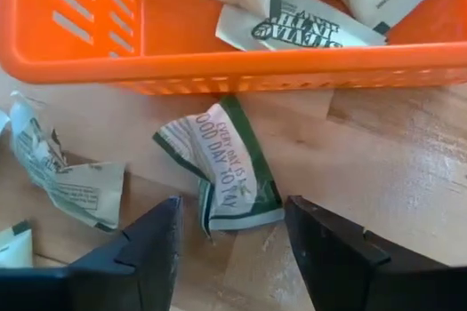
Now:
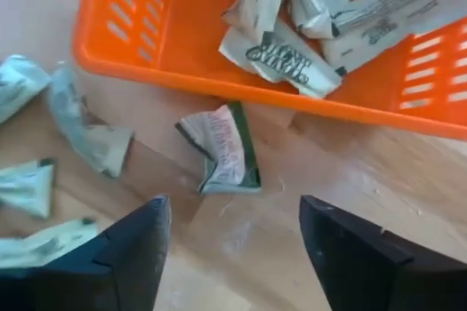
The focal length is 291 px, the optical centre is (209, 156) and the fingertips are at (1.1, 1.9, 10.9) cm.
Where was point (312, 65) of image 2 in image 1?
[341, 28]
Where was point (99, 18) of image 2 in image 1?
[34, 5]
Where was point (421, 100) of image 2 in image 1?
out of view
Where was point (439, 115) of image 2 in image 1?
out of view
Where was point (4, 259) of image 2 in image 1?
out of view
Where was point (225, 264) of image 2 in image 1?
out of view
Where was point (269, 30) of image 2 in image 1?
out of view
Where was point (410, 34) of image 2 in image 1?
out of view
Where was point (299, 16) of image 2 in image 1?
out of view
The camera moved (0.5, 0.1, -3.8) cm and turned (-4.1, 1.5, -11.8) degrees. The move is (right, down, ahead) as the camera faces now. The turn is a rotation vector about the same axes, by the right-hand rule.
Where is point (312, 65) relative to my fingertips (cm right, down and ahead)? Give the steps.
In image 1: (341, 28)
Lens distortion: small
With the camera's turn undone = (341, 28) rotated by (4.1, -1.5, 11.8) degrees = (362, 34)
Shift in x = 362 - 312 = 50 px
Pixels from centre = 362 - 209 = 153 px
Depth = (focal length × move right - pixels from centre × move ahead) / shift = (291 × 0.5 - 153 × (-3.8)) / 50 = (145.5 - (-581.4)) / 50 = 726.9 / 50 = 14.5 cm
Right of the camera = (x - centre x) × depth / focal length = (312 - 209) × 14.5 / 291 = 5.1 cm
Down from the camera = (y - centre y) × depth / focal length = (65 - 156) × 14.5 / 291 = -4.5 cm
From the fingertips = (right, down, depth) - fingertips = (5.1, -4.5, 14.5) - (1.1, 1.9, 10.9) = (4.0, -6.4, 3.6) cm
Between the fingers? no
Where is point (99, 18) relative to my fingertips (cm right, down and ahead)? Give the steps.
In image 1: (34, 5)
Lens distortion: small
With the camera's turn undone = (34, 5) rotated by (4.1, -1.5, 11.8) degrees = (54, -61)
Shift in y = -61 - 18 = -79 px
Pixels from centre = -61 - 156 = -217 px
Depth = (focal length × move down - pixels from centre × move ahead) / shift = (291 × 0.1 - (-217) × (-3.8)) / (-79) = (29.1 - 824.6) / (-79) = -795.5 / (-79) = 10.1 cm
Right of the camera = (x - centre x) × depth / focal length = (99 - 209) × 10.1 / 291 = -3.8 cm
Down from the camera = (y - centre y) × depth / focal length = (18 - 156) × 10.1 / 291 = -4.8 cm
From the fingertips = (right, down, depth) - fingertips = (-3.8, -4.8, 10.1) - (1.1, 1.9, 10.9) = (-4.9, -6.7, -0.8) cm
Between the fingers? no
